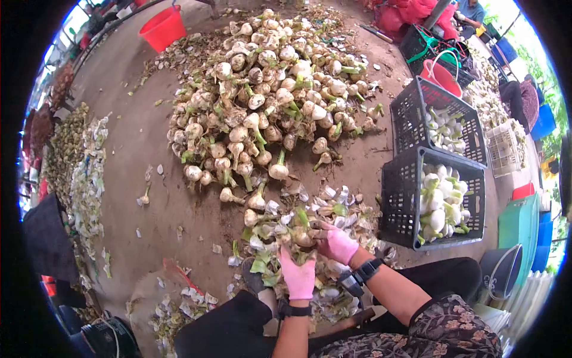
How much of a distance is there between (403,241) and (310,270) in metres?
0.311

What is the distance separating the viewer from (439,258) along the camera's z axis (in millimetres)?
592

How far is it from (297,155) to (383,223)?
402 mm

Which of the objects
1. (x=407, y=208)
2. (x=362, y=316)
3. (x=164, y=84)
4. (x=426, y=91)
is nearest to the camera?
(x=362, y=316)

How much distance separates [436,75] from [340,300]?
982 millimetres

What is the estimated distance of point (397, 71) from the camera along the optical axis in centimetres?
76.7

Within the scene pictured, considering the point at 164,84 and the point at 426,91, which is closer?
the point at 426,91

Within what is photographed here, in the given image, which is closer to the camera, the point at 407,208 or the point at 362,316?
the point at 362,316

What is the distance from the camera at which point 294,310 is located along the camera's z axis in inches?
12.24

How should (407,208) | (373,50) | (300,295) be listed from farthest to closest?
1. (373,50)
2. (407,208)
3. (300,295)

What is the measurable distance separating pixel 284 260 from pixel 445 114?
2.928 ft

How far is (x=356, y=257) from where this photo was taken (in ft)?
1.175

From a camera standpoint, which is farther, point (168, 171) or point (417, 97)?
point (168, 171)

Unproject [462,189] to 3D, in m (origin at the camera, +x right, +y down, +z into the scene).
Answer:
(0.587, 0.045, 0.447)

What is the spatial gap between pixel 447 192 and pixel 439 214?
0.101m

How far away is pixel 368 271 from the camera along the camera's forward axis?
0.329 meters

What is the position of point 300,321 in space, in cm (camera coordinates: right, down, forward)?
(0.7, 29.5, 28.7)

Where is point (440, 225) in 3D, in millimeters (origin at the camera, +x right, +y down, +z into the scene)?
(424, 144, 401)

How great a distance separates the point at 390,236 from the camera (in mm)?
544

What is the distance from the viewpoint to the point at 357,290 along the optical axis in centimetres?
32.9

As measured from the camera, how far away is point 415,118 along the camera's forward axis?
20.91 inches

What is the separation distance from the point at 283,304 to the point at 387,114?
0.790 m

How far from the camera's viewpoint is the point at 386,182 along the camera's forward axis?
24.28 inches
